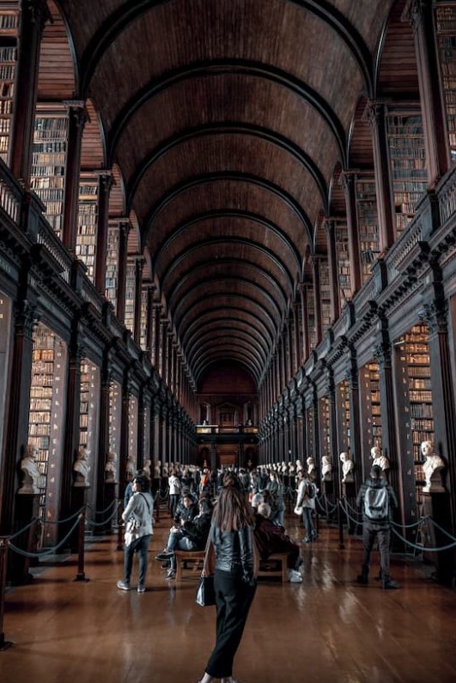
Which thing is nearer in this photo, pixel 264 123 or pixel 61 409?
pixel 61 409

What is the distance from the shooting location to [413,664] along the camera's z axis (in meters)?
3.10

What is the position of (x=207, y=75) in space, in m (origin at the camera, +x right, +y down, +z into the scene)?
(-0.50, -6.31, 12.43)

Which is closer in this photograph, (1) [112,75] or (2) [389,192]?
(2) [389,192]

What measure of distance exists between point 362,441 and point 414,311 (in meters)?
3.18

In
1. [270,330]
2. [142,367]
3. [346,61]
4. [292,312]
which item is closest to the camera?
[346,61]

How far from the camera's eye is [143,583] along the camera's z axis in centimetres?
510

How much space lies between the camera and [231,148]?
53.1 feet

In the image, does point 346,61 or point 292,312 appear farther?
point 292,312

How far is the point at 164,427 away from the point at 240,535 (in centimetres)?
1792

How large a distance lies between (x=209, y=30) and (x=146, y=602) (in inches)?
446

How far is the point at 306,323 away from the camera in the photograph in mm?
17208

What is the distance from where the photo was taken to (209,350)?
39.6 meters

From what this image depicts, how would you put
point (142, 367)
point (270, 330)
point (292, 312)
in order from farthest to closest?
point (270, 330)
point (292, 312)
point (142, 367)

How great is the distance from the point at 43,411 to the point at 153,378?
25.9 ft

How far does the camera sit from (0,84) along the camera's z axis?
6673 millimetres

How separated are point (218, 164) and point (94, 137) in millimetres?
7000

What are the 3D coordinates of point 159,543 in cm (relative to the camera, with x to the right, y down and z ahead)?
(-120, 352, 861)

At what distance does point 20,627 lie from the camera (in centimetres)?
387

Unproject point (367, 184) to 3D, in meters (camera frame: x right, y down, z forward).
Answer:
(3.06, -3.43, 11.34)

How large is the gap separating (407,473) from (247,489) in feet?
22.4

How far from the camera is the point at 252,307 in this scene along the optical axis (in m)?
30.1

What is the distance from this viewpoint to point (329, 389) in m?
12.4
